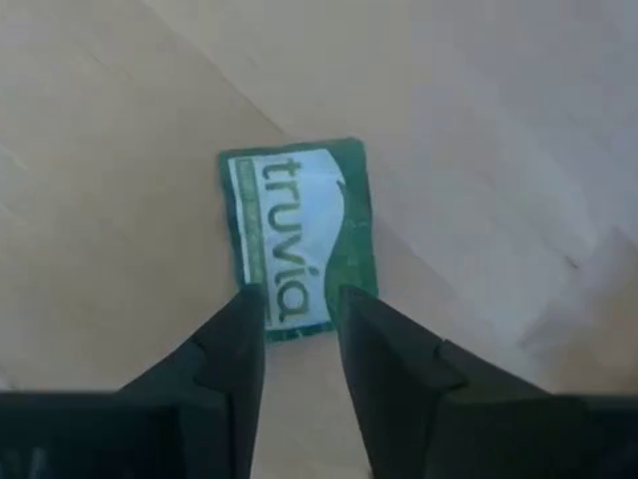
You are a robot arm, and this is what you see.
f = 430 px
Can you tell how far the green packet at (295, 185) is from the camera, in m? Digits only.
0.107
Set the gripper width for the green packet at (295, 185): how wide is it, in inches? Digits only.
1.4
